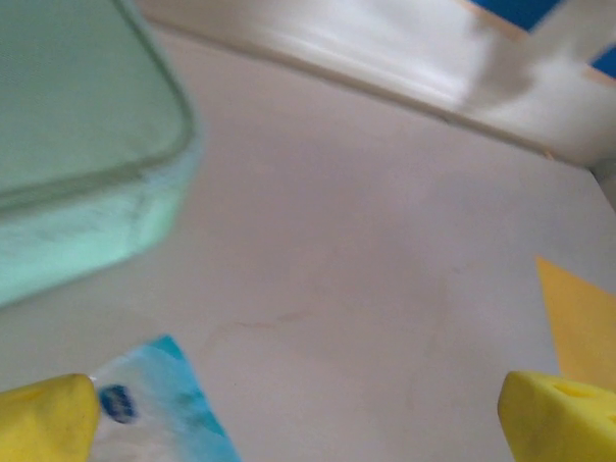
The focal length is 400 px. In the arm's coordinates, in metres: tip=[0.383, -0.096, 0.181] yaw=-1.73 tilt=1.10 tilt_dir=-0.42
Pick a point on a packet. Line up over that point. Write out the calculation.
Packet: pixel (157, 429)
Spot straight below the gripper: (162, 458)
Offset right in the picture ≈ -0.005 m
Offset up in the picture ≈ 0.013 m
Picture right, in the arm's axes = (cos(yaw), sin(yaw)) = (cos(-1.73), sin(-1.73)) = (-0.159, -0.987)
Picture up, in the arm's axes = (-sin(yaw), cos(yaw)) = (0.987, -0.159)
Move = offset right × picture right + offset up × picture up = -0.005 × (-0.159, -0.987) + 0.013 × (0.987, -0.159) = (0.014, 0.003) m
Goal = tip + move = (0.383, -0.096) + (0.014, 0.003) = (0.397, -0.093) m
Length of the move = √(0.014² + 0.003²) = 0.014 m
Lined up already (within 0.02 m)? 0.014 < 0.02, so yes
